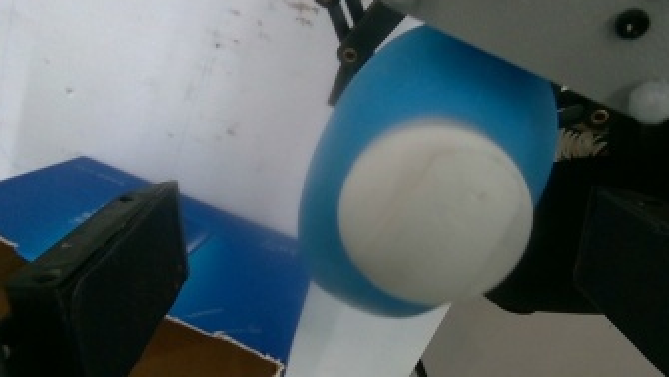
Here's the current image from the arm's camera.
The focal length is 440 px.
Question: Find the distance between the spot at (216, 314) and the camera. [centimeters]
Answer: 28.1 cm.

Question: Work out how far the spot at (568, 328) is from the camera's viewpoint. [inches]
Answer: 47.0 in.

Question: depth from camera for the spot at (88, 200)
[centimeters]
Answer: 34.3 cm.

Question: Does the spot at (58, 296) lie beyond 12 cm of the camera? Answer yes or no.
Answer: No.

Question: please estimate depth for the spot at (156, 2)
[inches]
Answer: 14.4 in.

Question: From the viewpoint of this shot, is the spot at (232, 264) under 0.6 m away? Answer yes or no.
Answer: Yes.

